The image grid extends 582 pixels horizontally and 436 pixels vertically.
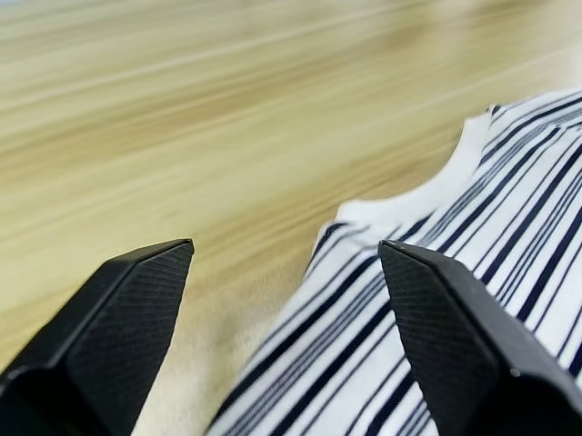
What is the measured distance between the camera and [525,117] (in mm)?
200

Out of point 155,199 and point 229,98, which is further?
point 229,98

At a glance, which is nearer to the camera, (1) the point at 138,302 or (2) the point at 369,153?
(1) the point at 138,302

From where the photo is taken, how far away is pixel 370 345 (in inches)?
4.37

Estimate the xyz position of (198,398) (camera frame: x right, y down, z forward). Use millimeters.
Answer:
(-35, 62, 103)

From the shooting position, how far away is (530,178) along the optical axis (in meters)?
0.168

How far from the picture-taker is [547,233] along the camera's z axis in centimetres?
14.5

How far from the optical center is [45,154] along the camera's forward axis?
189 millimetres

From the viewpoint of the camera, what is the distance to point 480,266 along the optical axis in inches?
5.33

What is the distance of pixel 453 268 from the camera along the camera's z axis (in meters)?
0.066

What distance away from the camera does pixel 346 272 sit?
131mm

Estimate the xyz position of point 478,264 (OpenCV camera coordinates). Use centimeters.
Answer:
(9.1, 1.6, 13.6)

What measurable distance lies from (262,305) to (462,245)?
0.106m

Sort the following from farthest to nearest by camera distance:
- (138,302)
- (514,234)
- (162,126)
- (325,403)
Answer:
(162,126) → (514,234) → (325,403) → (138,302)

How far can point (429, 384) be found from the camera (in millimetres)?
67

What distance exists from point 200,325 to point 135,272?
0.060 metres

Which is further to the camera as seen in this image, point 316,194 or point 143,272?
point 316,194

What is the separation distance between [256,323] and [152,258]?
0.059 meters

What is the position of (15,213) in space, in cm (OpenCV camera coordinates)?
(-16.0, -1.1, 15.7)

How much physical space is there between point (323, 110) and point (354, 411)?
0.632ft

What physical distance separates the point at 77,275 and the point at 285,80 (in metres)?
0.212

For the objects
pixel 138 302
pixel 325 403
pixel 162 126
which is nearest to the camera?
pixel 138 302

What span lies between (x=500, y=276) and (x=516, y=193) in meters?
0.063
